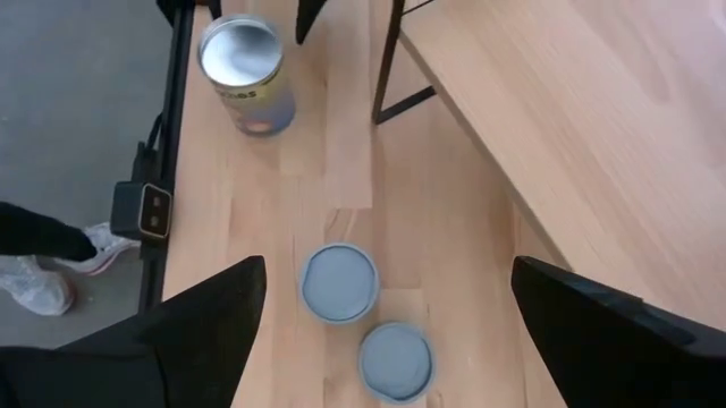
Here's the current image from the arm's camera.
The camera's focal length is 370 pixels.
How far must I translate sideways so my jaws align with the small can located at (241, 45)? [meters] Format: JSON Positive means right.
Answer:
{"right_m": -0.106}
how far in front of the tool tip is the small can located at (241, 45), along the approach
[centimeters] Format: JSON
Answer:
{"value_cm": 22.0}
